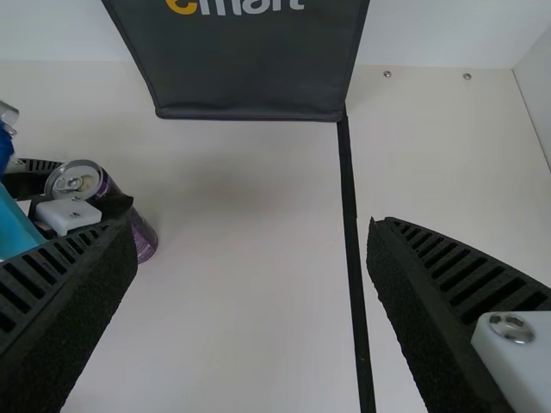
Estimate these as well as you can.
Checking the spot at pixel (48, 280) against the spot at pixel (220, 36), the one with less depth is the spot at pixel (48, 280).
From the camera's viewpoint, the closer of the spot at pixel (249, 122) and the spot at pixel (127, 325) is the spot at pixel (127, 325).
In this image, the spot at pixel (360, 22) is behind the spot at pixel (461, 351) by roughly 332 millimeters.
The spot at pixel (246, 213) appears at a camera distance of 472 millimeters.
